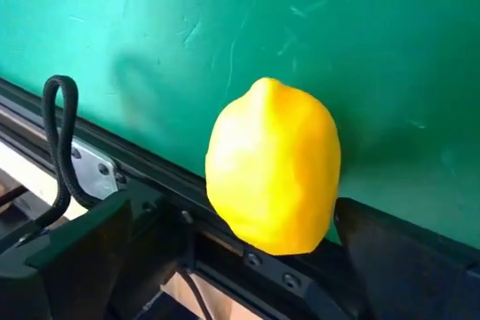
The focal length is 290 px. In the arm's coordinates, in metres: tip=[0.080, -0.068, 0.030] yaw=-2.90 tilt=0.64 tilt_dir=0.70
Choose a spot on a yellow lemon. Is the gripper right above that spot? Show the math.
Yellow lemon: at (273, 159)
Where the gripper would land: (237, 212)
Error right in the image ~ 0.009 m
Error up in the image ~ 0.025 m
Image right, in the arm's axes = (cos(yaw), sin(yaw)) = (cos(-2.90), sin(-2.90)) = (-0.971, -0.239)
Image up, in the arm's axes = (-sin(yaw), cos(yaw)) = (0.239, -0.971)
Move = error right * image right + error up * image up = 0.009 * (-0.971, -0.239) + 0.025 * (0.239, -0.971) = (-0.003, -0.026) m
Goal = tip + move = (0.080, -0.068) + (-0.003, -0.026) = (0.077, -0.094) m
Distance to move = sqrt((-0.003)**2 + (-0.026)**2) = 0.026 m
Lined up (within 0.02 m)? 0.026 >= 0.02, so no
